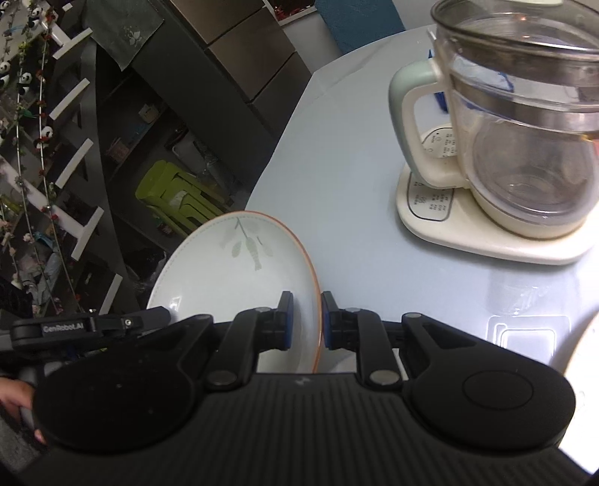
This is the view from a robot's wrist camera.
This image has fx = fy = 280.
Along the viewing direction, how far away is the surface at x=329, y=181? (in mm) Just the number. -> 404
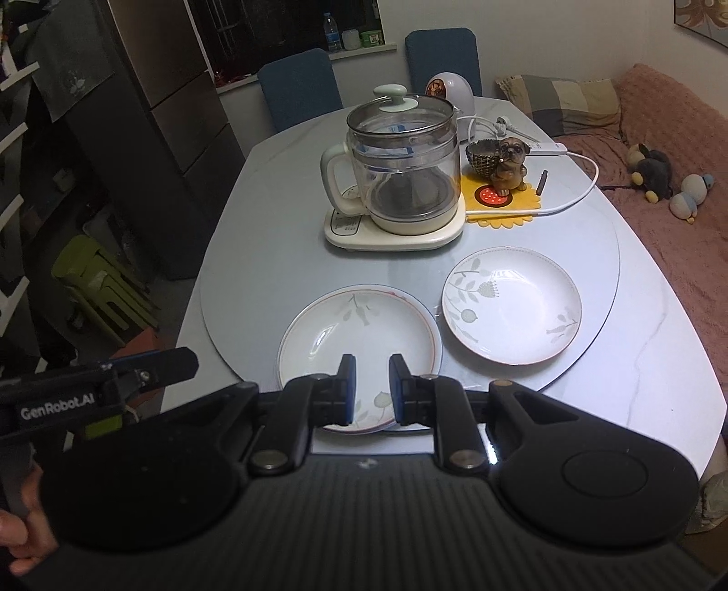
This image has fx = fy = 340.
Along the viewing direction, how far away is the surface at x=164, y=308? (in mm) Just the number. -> 1682
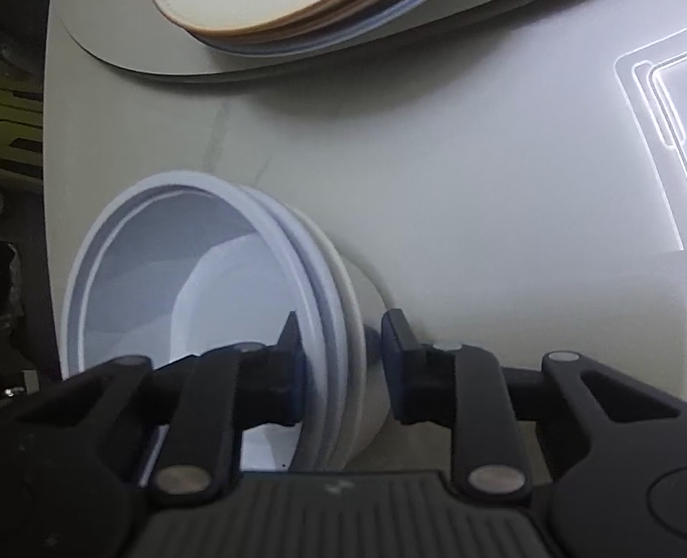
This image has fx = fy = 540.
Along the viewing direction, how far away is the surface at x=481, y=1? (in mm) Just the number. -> 169
